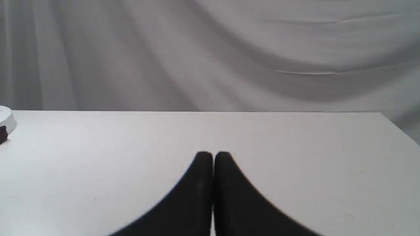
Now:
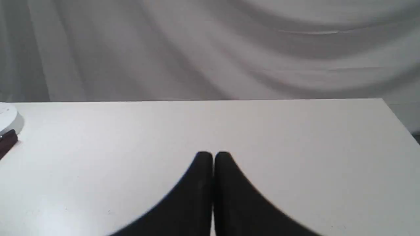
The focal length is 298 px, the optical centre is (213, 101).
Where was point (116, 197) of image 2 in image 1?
[103, 187]
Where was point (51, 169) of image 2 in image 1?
[37, 163]
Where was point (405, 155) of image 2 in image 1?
[408, 158]
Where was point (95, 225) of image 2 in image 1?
[76, 211]
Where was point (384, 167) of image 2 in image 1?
[388, 167]
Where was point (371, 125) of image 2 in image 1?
[372, 133]
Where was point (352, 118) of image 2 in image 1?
[351, 128]
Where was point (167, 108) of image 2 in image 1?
[164, 117]
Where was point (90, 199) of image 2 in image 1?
[75, 188]
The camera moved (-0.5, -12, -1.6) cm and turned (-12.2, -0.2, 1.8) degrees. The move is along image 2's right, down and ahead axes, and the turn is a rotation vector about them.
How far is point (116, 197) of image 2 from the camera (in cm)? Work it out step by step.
Same point in image 1: (103, 187)
Lens distortion: small
With the camera's turn undone = (103, 187) rotated by (12.2, 0.2, -1.8) degrees = (110, 124)
Parallax in y = 124 - 197 = -73 px
Pixels from centre = 124 - 101 = 23 px
Depth = (focal length × move down - pixels from centre × move ahead) / parallax = (298 × (-12) - 23 × (-1.6)) / (-73) = (-3576 - (-36.8)) / (-73) = -3539.2 / (-73) = 48.5 cm
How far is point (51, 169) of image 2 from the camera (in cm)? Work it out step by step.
Same point in image 1: (37, 163)
Lens distortion: small
With the camera's turn undone = (37, 163) rotated by (12.2, 0.2, -1.8) degrees = (43, 104)
Parallax in y = 104 - 169 = -65 px
Pixels from centre = 104 - 101 = 3 px
Depth = (focal length × move down - pixels from centre × move ahead) / parallax = (298 × (-12) - 3 × (-1.6)) / (-65) = (-3576 - (-4.8)) / (-65) = -3571.2 / (-65) = 54.9 cm
